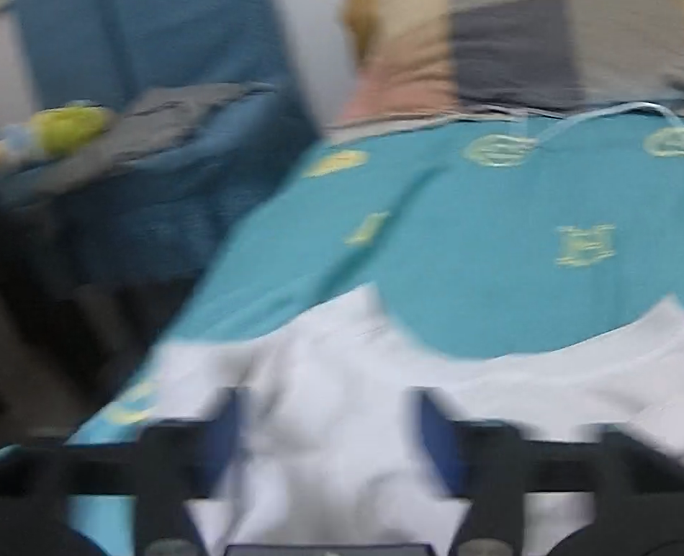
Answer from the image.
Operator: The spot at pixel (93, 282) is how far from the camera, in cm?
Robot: Depth: 96.0cm.
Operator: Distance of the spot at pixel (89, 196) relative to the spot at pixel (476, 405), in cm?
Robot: It comes to 76.2cm.
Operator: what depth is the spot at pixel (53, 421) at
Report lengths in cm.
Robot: 96.6cm from the camera.
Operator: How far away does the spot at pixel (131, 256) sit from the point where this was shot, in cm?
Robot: Roughly 91.1cm.
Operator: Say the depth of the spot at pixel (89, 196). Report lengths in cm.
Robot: 82.4cm or so.
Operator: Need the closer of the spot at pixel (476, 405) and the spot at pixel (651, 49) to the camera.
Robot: The nearer one is the spot at pixel (476, 405).
